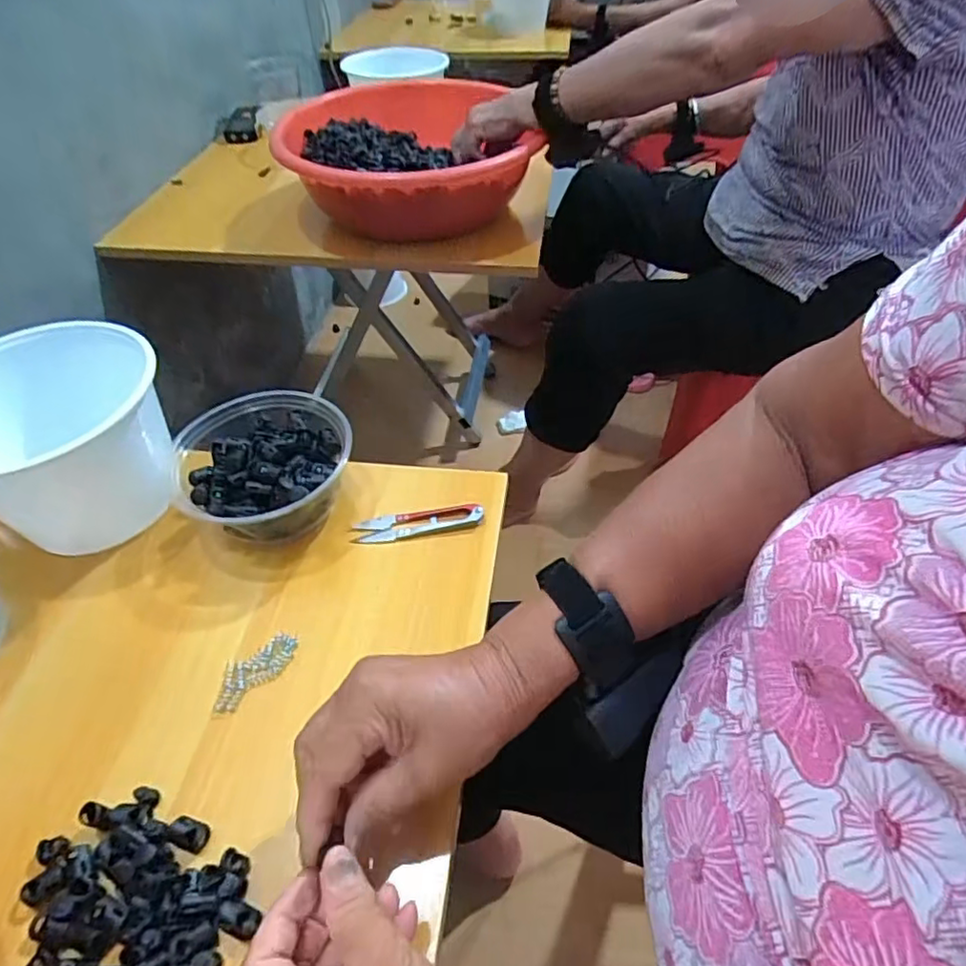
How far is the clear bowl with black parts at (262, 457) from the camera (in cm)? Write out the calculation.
Opposite edges: (172, 451), (351, 451)
Physical size: about 14.1 cm
Apparent size = 351 - 172 = 179 px
Focal length: about 620 px
Depth = focal length * physical size / apparent size = 620 * 14.1 / 179 = 48.8 cm
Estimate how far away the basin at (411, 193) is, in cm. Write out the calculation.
Opposite edges: (268, 142), (544, 142)
Physical size: about 35.9 cm
Apparent size = 544 - 268 = 276 px
Depth = focal length * physical size / apparent size = 620 * 35.9 / 276 = 80.6 cm
